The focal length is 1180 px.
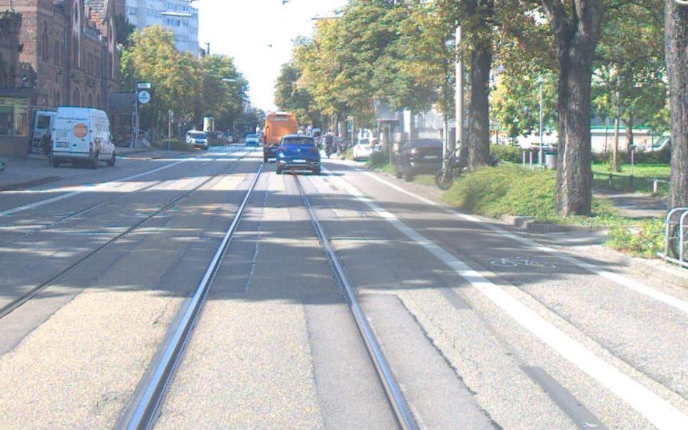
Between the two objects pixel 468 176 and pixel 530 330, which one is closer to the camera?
pixel 530 330

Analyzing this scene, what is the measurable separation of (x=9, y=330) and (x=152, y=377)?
83.2 inches

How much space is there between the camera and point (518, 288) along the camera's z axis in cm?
1238

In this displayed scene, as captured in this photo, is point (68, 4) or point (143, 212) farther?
point (68, 4)

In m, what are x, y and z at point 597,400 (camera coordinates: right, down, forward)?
(1.49, 1.04, 7.16)

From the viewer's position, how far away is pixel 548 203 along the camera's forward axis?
24.3 meters

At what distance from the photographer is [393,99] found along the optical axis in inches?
1993

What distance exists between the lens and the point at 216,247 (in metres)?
15.9

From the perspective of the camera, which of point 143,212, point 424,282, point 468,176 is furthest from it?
point 468,176

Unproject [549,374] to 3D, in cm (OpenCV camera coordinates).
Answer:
(131, 97, 773)

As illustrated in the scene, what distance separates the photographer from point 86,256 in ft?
47.7

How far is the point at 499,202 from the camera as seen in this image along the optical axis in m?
25.2

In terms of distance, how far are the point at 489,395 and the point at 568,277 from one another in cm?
642

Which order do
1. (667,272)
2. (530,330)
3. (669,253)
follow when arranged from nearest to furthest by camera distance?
1. (530,330)
2. (667,272)
3. (669,253)

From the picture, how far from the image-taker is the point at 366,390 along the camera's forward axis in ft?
23.5

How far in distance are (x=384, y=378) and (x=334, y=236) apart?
1038 centimetres

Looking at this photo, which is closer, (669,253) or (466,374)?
(466,374)

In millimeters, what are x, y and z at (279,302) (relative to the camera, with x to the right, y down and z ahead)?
(-584, 752, 10832)

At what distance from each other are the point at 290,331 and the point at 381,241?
7.91 metres

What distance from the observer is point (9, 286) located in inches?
452

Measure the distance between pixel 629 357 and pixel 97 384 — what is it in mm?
3899

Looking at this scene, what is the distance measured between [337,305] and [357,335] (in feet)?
5.15

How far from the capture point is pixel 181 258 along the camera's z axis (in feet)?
46.9
